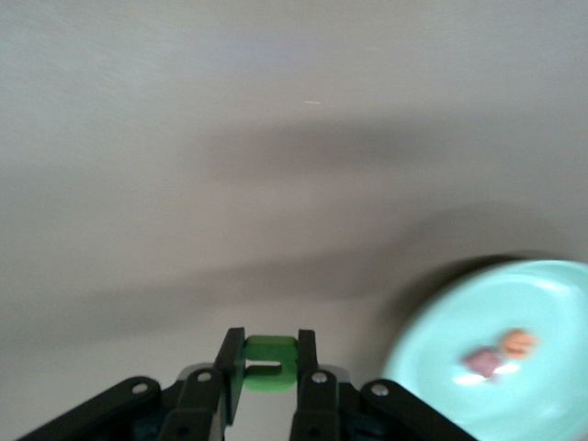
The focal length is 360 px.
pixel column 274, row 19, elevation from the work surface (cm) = 0.0
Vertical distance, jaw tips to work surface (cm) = 8.0
